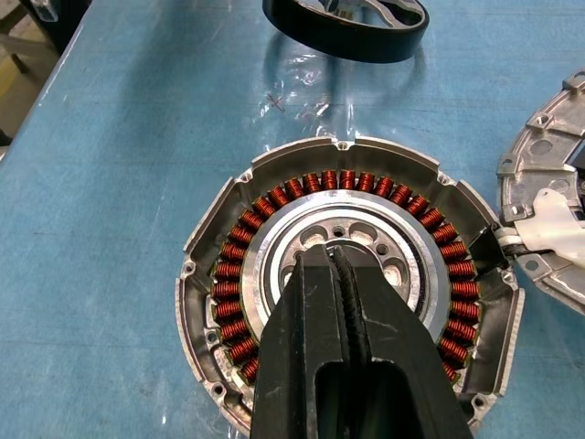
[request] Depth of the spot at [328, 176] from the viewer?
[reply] roughly 122mm
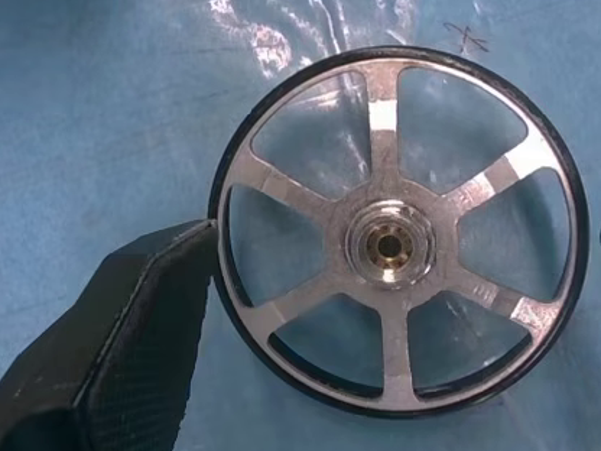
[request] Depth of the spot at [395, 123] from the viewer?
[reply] roughly 114mm
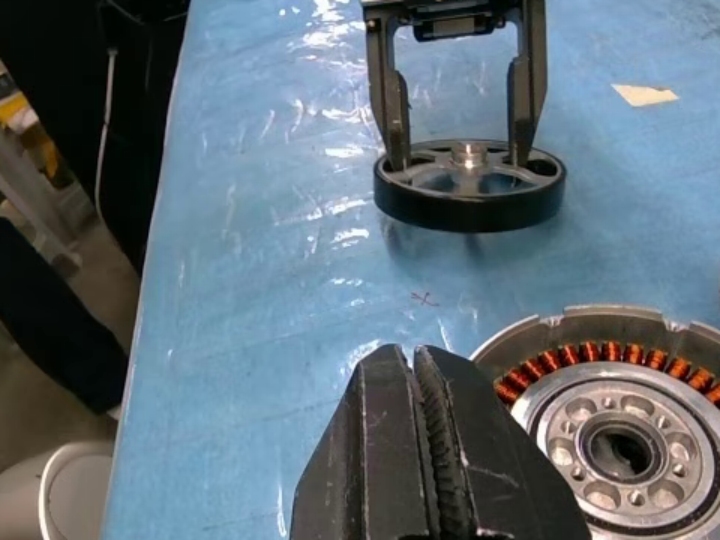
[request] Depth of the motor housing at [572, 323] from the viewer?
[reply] roughly 183mm
